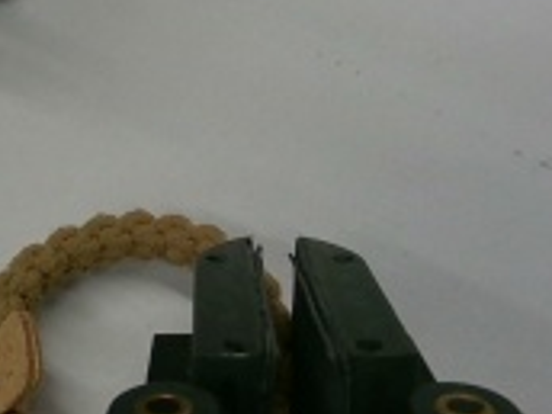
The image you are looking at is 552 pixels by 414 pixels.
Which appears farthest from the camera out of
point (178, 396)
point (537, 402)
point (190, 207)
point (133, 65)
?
point (133, 65)

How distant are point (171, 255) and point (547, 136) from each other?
0.078 metres

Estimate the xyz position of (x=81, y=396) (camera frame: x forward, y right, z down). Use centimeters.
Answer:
(11.2, -3.2, 3.2)

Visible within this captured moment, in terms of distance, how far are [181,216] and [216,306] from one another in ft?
0.143

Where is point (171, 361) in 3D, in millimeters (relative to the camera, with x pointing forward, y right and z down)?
(88, -13, 20)

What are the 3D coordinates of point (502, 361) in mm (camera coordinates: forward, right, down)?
(118, 37, 26)

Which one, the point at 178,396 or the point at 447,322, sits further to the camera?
the point at 447,322

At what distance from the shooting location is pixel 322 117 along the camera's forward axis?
0.486ft

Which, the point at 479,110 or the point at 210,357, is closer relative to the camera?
the point at 210,357

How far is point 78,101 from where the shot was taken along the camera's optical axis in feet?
0.507

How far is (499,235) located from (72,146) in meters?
0.088

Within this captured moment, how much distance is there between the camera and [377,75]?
153 mm

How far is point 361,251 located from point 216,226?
27 millimetres

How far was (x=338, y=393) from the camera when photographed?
0.239ft

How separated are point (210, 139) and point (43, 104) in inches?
1.59

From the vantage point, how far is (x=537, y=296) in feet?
0.408

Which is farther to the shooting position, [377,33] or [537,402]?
[377,33]

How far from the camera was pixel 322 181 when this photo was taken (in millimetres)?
139

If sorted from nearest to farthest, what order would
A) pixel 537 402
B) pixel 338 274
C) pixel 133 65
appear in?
pixel 338 274 < pixel 537 402 < pixel 133 65

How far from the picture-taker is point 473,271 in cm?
12.8

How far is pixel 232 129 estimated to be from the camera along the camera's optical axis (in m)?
0.148

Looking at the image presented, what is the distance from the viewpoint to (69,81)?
0.518 ft
